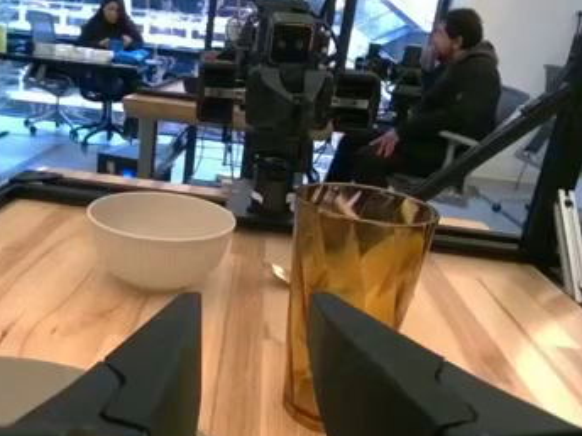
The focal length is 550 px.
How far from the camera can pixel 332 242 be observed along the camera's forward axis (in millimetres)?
338

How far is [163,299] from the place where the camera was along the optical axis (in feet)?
1.741

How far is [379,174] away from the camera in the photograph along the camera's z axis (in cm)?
236.2

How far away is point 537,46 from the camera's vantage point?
159.78 inches

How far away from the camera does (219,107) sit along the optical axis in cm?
59.2

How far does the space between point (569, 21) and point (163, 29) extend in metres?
2.848

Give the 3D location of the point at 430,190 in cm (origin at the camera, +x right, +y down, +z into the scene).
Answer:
(18.5, -3.8, 78.2)

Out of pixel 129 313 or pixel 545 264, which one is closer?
pixel 129 313

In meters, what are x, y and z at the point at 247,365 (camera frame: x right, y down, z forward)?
(-0.037, 0.122, 0.451)

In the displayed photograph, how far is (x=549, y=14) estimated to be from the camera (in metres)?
4.017

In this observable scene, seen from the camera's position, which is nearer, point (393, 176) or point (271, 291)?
point (271, 291)

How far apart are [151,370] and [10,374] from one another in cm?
37.7

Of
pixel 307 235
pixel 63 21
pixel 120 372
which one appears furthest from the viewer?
pixel 63 21

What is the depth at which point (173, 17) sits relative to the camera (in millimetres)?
4108

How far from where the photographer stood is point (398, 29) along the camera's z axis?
4241mm

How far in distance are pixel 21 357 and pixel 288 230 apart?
0.441 meters

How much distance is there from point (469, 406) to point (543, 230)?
79.0 centimetres

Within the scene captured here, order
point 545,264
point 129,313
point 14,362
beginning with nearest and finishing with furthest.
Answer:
point 14,362
point 129,313
point 545,264

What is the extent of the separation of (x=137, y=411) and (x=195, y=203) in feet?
1.852

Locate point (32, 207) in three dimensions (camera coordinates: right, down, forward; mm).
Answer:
(-362, -16, 726)

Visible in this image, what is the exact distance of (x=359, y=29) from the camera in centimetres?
427.8

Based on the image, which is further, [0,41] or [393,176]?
[0,41]

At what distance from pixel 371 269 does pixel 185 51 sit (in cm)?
414.8
